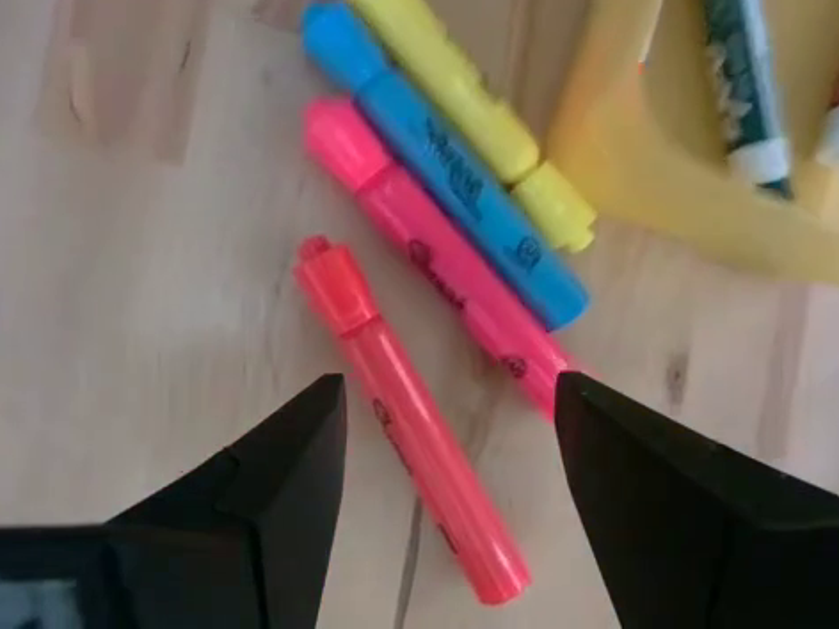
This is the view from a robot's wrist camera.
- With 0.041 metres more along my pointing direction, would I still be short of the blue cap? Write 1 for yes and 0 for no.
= 1
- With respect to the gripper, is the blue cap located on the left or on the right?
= left
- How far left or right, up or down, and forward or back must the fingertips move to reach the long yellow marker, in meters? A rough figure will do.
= 0.01 to the left, 0.06 up, 0.09 forward
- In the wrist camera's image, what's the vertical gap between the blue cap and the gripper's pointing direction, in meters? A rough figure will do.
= 0.07 up
